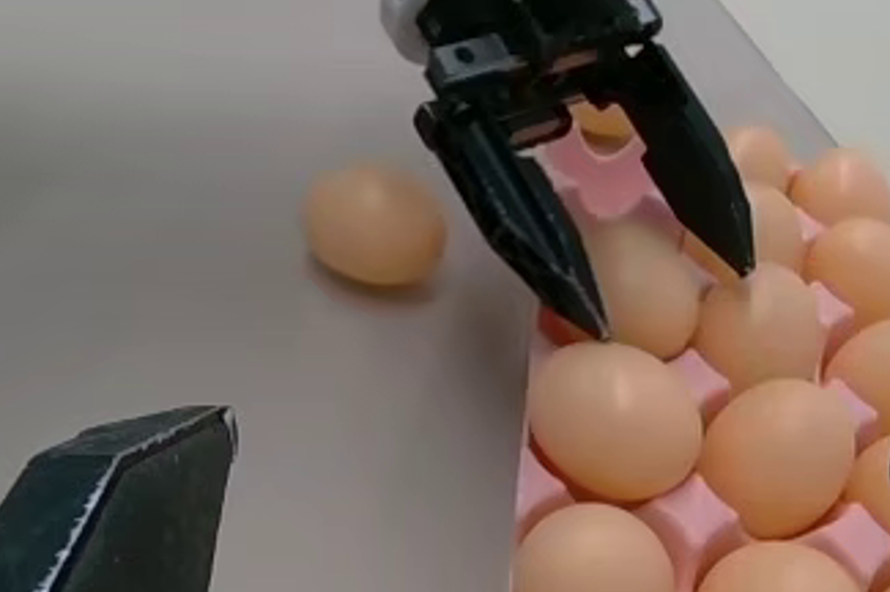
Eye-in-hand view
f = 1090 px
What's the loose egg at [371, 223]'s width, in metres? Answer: 0.048m.
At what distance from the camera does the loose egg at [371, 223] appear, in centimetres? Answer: 34.3cm.
